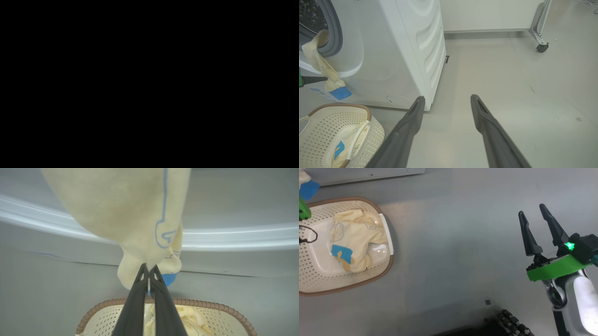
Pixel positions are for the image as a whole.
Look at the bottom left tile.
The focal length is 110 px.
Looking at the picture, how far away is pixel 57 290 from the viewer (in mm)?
348

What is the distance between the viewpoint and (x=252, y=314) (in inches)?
12.36

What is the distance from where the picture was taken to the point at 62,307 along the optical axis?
0.335 metres

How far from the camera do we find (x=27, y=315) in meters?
0.331

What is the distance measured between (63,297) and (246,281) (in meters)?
0.559

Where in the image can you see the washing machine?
(233, 259)

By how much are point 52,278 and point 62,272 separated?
1.47 inches

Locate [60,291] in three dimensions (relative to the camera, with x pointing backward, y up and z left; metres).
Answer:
(-0.347, -0.131, 0.272)

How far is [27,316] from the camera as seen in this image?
1.085ft

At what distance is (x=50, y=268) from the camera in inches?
14.47

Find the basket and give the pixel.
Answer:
(210,304)

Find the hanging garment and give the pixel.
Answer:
(131, 214)

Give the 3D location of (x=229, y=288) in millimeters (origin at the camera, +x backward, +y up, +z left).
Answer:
(-334, -117, -242)

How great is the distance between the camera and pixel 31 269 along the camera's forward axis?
37.0cm

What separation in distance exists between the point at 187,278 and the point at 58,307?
39.8 centimetres

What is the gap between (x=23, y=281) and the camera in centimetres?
35.9

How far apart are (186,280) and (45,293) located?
439 millimetres
